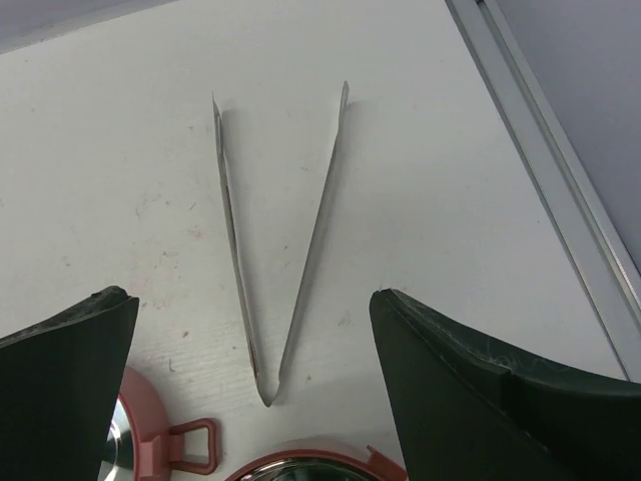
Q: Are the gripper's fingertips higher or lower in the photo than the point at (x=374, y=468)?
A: Higher
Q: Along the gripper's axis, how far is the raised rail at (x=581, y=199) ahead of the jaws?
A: 173 millimetres
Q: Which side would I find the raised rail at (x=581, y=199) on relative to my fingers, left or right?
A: Right
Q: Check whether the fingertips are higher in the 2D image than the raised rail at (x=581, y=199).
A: No
